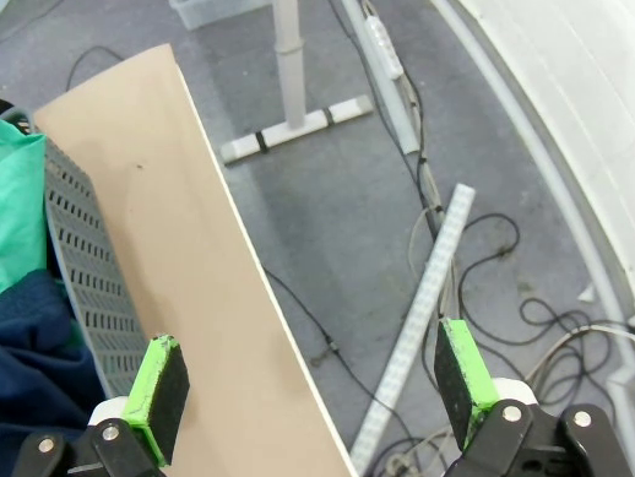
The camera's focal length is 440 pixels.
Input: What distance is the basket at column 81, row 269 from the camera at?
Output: 11.9 in
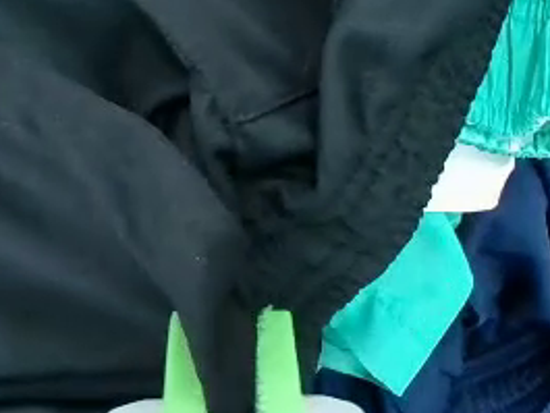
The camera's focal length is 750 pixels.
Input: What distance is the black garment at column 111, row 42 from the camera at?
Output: 5.3 in
